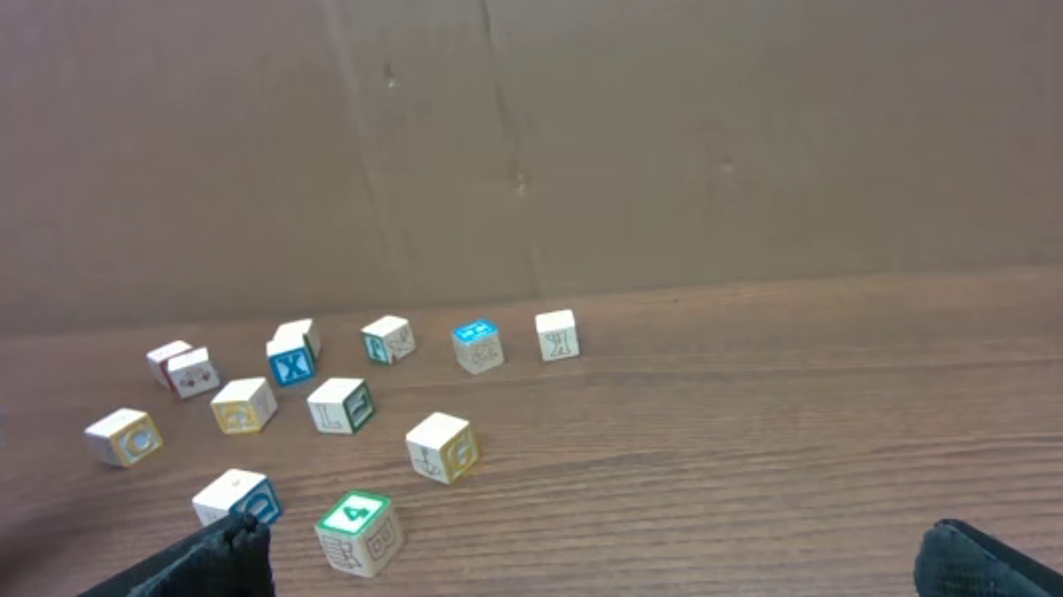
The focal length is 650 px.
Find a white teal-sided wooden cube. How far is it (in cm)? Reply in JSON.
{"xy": [359, 527], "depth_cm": 33.5}
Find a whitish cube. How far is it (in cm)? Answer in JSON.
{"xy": [341, 403], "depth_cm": 45.8}
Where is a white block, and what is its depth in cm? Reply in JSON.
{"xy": [443, 447], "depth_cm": 39.3}
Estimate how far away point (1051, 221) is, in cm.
57.0
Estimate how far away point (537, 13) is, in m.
0.546
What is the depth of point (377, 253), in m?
0.659
